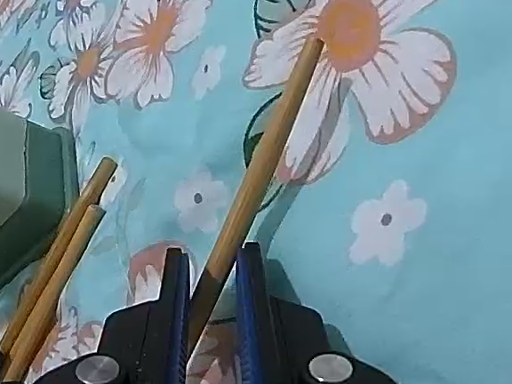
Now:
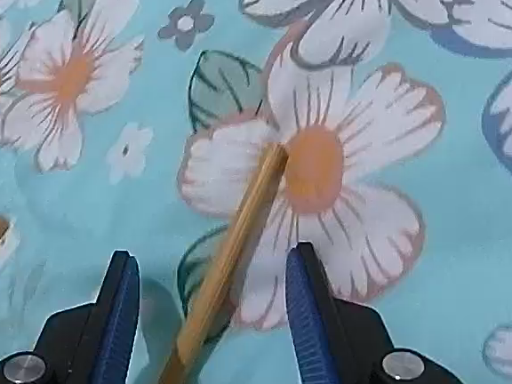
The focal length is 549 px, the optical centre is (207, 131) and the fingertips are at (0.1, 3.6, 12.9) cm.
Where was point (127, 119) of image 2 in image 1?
[205, 45]
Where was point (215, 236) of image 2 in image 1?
[272, 105]
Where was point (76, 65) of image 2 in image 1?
[162, 19]
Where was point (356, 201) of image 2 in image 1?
[392, 47]
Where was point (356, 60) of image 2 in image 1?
out of view
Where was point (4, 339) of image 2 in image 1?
[108, 255]
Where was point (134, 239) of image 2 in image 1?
[214, 135]
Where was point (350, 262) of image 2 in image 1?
[389, 99]
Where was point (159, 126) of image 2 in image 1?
[230, 42]
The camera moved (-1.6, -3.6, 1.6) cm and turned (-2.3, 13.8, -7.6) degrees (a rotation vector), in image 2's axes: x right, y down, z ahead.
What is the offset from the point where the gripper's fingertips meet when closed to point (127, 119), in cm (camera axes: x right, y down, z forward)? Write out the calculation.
Same point in image 1: (205, 45)
Lens distortion: small
Corrected for the turn = (205, 45) rotated by (2.3, -13.8, 7.6) degrees = (83, 11)
Parallax in y = 11 - 119 = -108 px
Pixels from centre = 11 - 131 = -120 px
Depth = (focal length * move down - pixels from centre * move ahead) / parallax = (549 * (-3.6) - (-120) * 1.6) / (-108) = (-1976.4 - (-192)) / (-108) = -1784.4 / (-108) = 16.5 cm
Right of the camera = (x - centre x) * depth / focal length = (127 - 207) * 16.5 / 549 = -2.4 cm
Down from the camera = (y - centre y) * depth / focal length = (119 - 131) * 16.5 / 549 = -0.4 cm
Offset = (right, down, depth) - fingertips = (-2.4, -0.4, 16.5) - (0.1, 3.6, 12.9) = (-2.5, -4.0, 3.6) cm
Would the fingertips close on that exact spot? no
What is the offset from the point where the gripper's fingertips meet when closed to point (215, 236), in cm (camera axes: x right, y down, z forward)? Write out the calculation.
Same point in image 1: (272, 105)
Lens distortion: small
Corrected for the turn = (272, 105) rotated by (2.3, -13.8, 7.6) degrees = (144, 83)
Parallax in y = 83 - 236 = -153 px
Pixels from centre = 83 - 131 = -48 px
Depth = (focal length * move down - pixels from centre * move ahead) / parallax = (549 * (-3.6) - (-48) * 1.6) / (-153) = (-1976.4 - (-76.8)) / (-153) = -1899.6 / (-153) = 12.4 cm
Right of the camera = (x - centre x) * depth / focal length = (215 - 207) * 12.4 / 549 = 0.2 cm
Down from the camera = (y - centre y) * depth / focal length = (236 - 131) * 12.4 / 549 = 2.4 cm
Offset = (right, down, depth) - fingertips = (0.2, 2.4, 12.4) - (0.1, 3.6, 12.9) = (0.1, -1.2, -0.5) cm
Would the fingertips close on that exact spot? maybe
